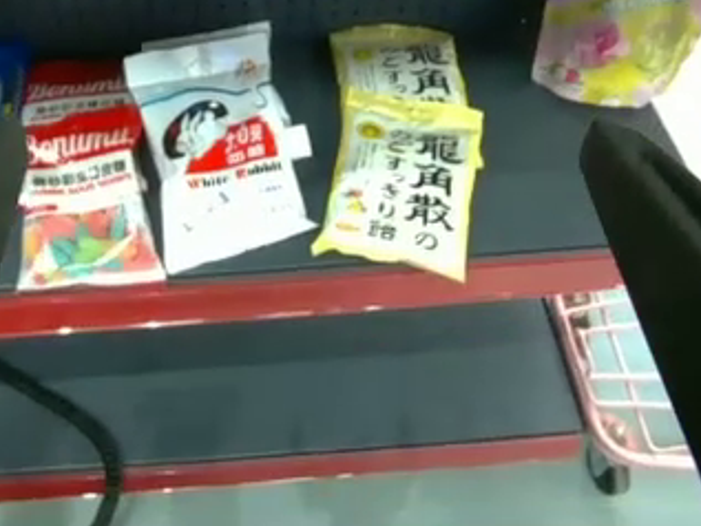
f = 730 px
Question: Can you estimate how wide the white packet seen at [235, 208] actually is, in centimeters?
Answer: 12.3 centimeters.

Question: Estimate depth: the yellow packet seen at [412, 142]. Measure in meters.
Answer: 0.699 meters.

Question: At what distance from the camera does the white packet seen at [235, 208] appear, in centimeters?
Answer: 65.5 centimeters.

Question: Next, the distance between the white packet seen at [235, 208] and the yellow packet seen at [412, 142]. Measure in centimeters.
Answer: 18.5 centimeters.

